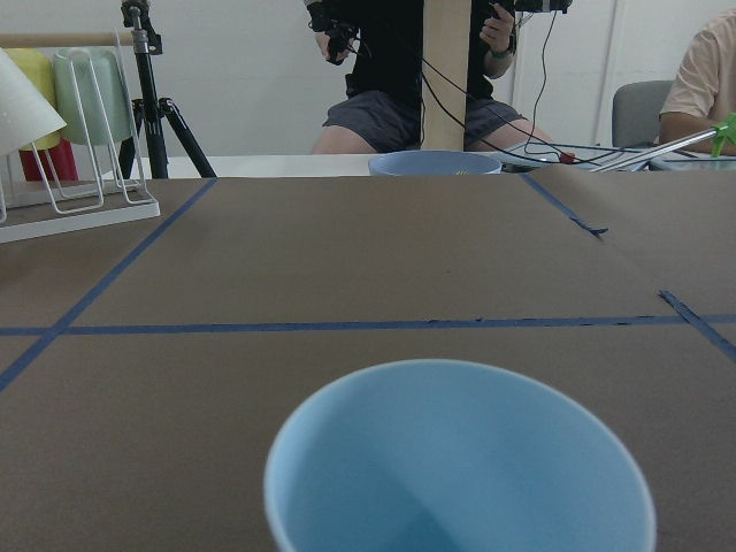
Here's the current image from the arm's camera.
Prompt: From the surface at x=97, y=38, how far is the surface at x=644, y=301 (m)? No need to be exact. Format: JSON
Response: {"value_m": 0.54}

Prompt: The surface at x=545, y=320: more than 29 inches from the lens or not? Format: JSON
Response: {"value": false}

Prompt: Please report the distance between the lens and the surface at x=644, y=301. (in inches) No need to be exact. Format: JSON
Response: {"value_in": 14}

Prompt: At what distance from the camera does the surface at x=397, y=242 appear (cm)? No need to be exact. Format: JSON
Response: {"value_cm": 47}

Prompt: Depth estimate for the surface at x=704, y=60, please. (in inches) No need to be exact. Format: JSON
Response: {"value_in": 54}

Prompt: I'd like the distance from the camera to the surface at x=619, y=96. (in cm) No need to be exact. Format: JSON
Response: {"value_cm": 173}

